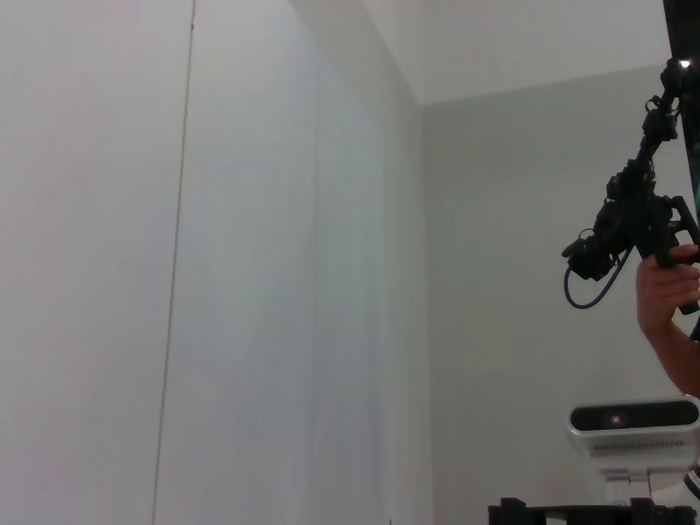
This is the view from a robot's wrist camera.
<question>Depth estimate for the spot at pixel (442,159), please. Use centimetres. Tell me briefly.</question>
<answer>Roughly 182 centimeters.</answer>
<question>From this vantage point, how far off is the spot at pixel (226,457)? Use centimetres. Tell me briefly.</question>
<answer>Approximately 77 centimeters.</answer>
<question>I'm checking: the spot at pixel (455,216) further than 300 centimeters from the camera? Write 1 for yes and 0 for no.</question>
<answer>0</answer>
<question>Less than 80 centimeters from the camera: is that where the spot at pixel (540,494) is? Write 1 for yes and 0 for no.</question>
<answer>0</answer>
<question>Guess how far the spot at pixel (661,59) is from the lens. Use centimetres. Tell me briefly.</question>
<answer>It's about 164 centimeters away.</answer>
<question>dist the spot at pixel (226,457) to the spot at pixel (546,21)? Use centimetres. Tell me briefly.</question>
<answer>Estimated: 150 centimeters.</answer>
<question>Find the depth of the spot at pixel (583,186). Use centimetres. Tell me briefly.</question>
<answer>It's about 165 centimeters away.</answer>
